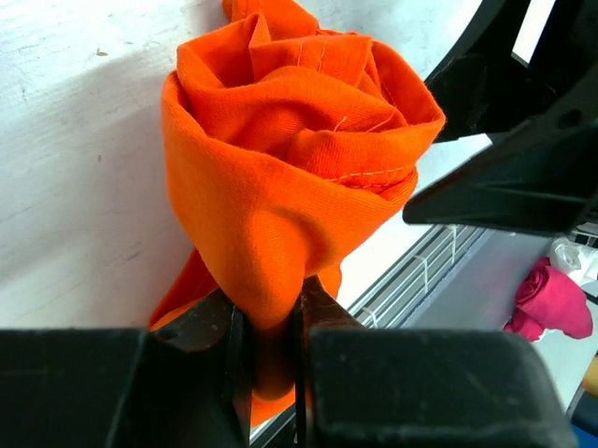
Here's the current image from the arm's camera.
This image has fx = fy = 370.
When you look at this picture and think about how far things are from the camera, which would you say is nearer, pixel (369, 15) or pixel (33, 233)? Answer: Pixel (33, 233).
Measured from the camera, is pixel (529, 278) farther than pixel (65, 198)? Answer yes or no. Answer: Yes.
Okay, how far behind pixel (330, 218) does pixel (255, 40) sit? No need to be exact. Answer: 21 millimetres.
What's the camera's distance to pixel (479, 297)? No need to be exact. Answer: 663 millimetres.
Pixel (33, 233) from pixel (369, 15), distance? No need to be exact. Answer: 232 millimetres.
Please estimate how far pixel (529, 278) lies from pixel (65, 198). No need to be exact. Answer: 954 millimetres.
